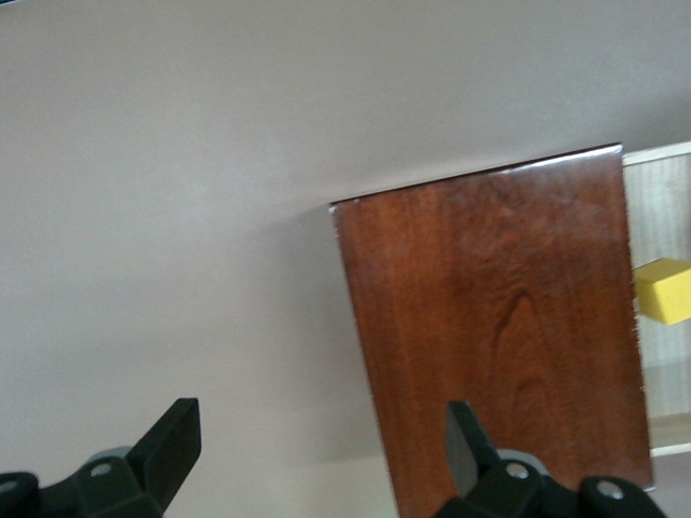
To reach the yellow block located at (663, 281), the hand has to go right.
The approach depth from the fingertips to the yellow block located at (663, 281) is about 26cm.
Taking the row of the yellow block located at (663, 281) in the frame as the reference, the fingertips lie below it.
